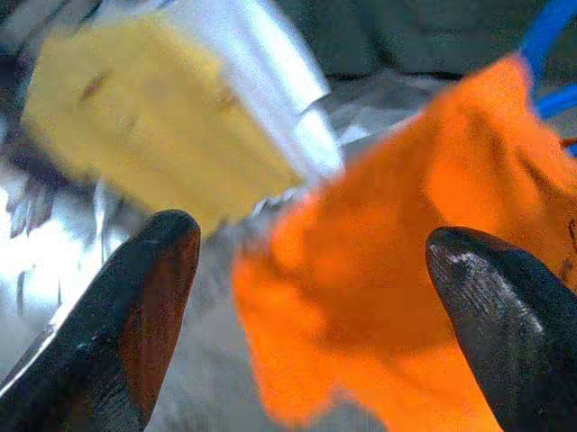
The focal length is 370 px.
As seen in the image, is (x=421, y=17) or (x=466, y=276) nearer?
(x=466, y=276)

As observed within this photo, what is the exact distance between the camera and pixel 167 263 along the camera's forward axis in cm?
7.5

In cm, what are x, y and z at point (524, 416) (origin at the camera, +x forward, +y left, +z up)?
(6.5, -4.2, -3.6)

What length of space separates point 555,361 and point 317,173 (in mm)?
976

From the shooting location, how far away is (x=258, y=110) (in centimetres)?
86.7

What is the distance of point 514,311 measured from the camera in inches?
2.64

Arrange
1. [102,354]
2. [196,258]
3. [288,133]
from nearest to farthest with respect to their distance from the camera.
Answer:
[102,354]
[196,258]
[288,133]

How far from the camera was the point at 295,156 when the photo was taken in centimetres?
97.9

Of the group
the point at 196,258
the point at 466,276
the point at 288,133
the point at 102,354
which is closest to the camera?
the point at 102,354

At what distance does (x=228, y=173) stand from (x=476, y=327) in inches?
36.33

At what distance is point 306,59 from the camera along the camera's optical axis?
84.7 cm

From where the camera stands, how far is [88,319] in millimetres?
57

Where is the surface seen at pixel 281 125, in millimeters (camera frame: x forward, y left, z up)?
(909, 23, 224)

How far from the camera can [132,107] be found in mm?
802

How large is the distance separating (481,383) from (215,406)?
0.988 m

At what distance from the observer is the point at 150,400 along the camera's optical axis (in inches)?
2.85

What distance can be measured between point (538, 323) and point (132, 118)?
2.905ft

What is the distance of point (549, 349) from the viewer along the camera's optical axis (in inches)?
2.39

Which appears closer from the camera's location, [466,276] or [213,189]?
[466,276]

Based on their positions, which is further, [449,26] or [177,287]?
[449,26]

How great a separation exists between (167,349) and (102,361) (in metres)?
0.026

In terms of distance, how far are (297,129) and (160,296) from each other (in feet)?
2.890

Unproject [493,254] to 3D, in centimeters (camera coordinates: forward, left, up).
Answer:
(6.9, -3.8, -0.7)
